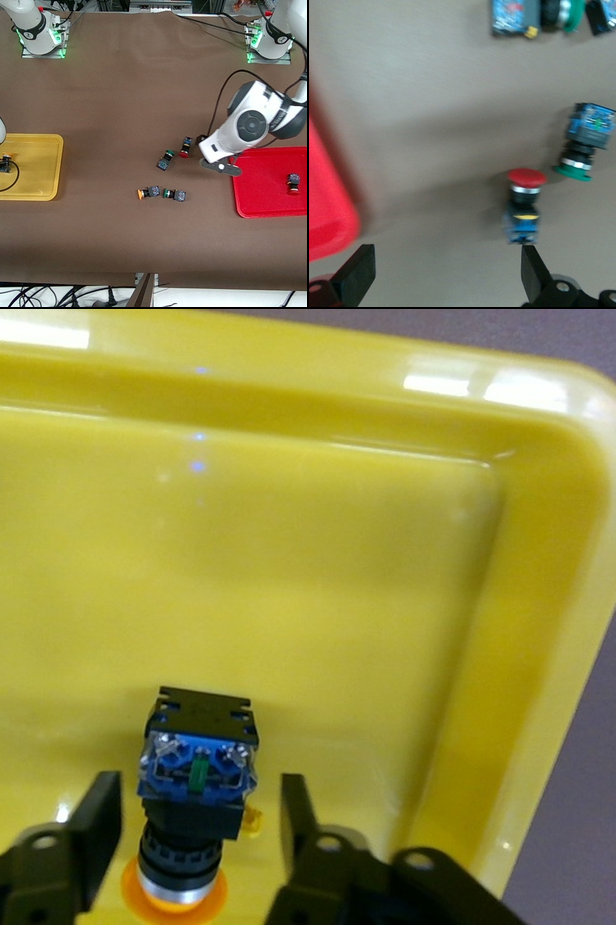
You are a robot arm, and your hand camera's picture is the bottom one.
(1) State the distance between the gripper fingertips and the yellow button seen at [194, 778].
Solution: around 0.6 in
